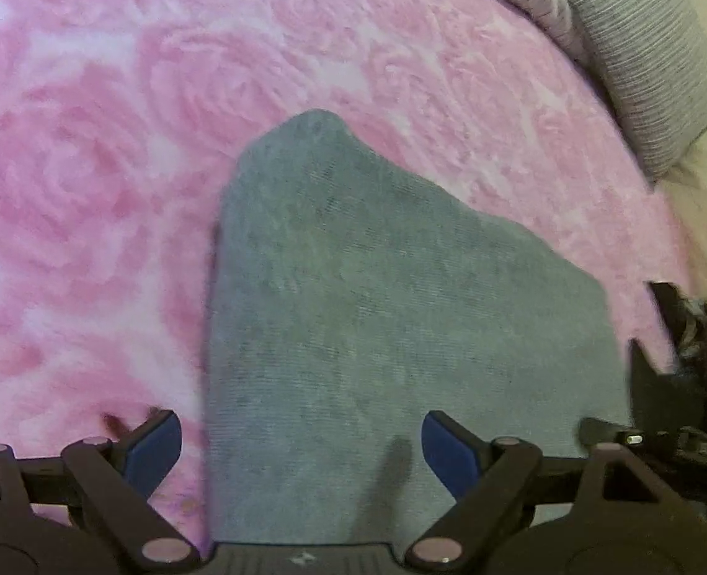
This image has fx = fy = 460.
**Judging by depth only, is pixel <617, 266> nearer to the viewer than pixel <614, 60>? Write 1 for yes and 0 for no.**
1

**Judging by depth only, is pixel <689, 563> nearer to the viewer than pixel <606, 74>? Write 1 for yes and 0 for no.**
1

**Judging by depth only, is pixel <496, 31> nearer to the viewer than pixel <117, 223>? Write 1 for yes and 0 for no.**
0

